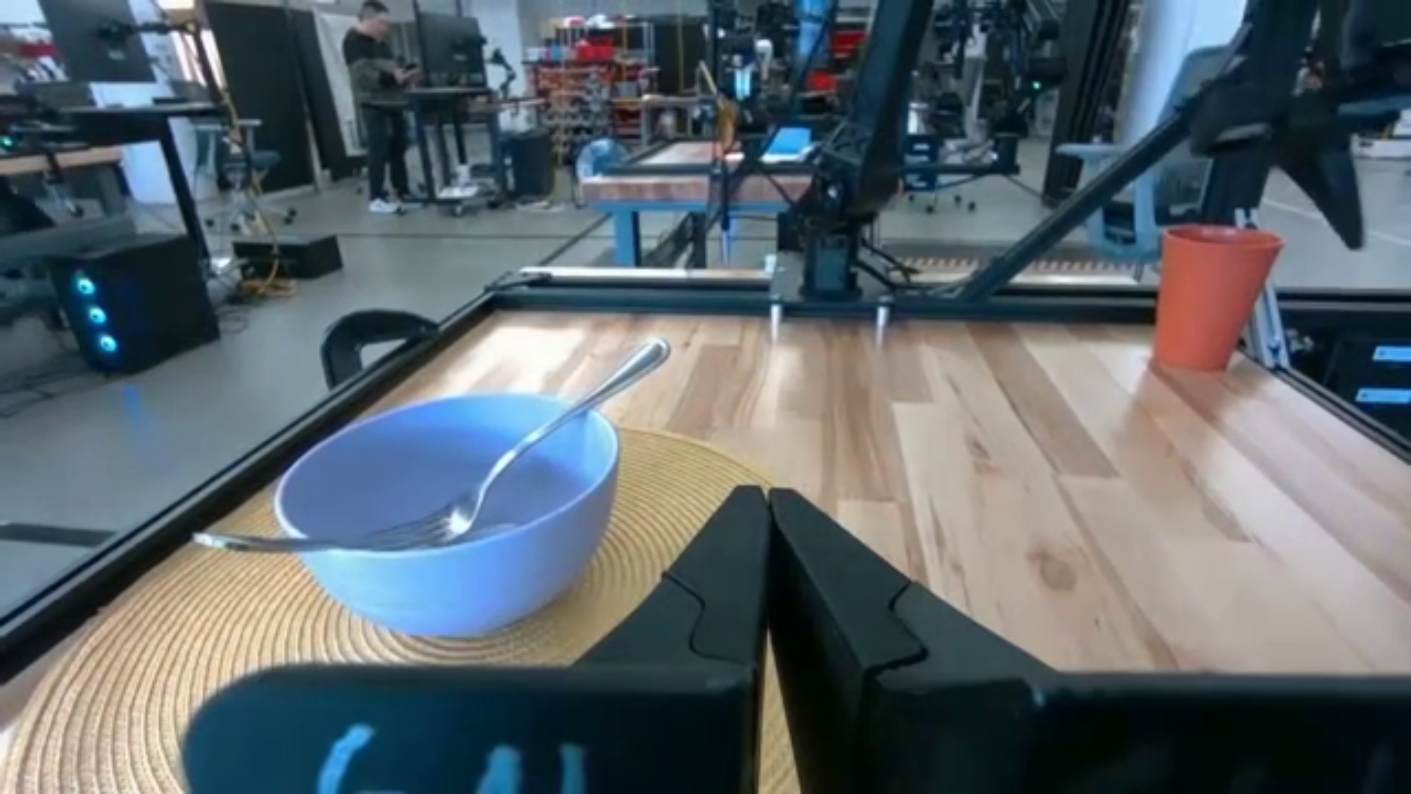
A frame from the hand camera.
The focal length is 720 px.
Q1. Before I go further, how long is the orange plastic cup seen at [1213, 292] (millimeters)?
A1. about 134 mm

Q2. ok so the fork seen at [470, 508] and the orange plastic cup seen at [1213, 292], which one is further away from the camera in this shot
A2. the orange plastic cup

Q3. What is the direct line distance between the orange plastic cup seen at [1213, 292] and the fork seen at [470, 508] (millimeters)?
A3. about 623 mm

